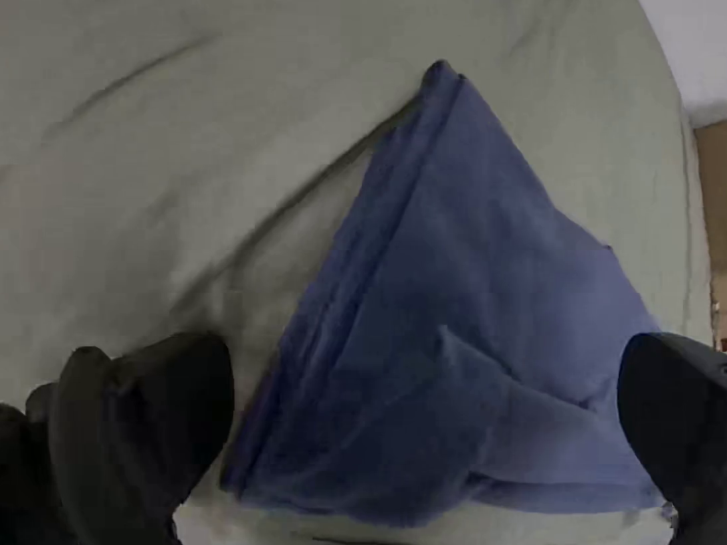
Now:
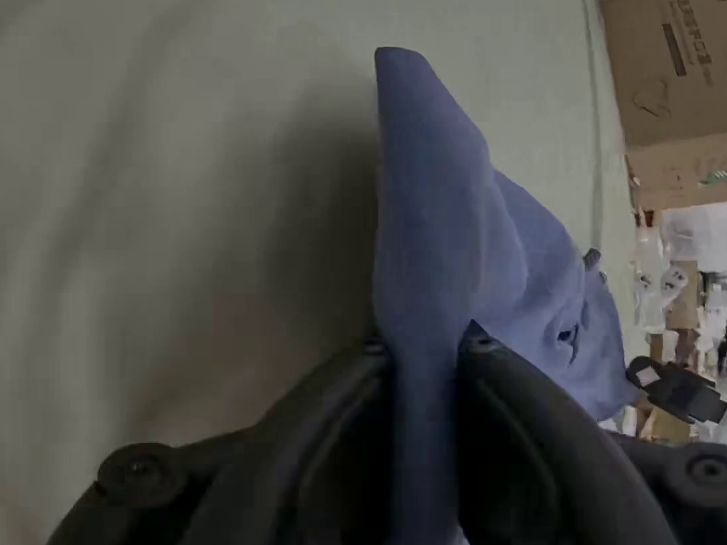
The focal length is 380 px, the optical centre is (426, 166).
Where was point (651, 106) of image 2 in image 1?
out of view
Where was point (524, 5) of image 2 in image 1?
[642, 142]
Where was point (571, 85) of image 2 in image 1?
[672, 212]
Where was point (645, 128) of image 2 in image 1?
out of view
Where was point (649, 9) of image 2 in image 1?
out of view
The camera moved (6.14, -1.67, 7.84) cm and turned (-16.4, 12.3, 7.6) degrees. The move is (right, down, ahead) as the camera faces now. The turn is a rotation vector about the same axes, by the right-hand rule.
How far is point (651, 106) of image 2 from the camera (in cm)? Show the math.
In image 1: out of view, so can't triangulate
Depth by eye: about 93.5 cm
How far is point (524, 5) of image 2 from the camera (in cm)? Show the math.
In image 1: (642, 142)
Lens distortion: too large to triangulate
Depth by eye: about 37.7 cm
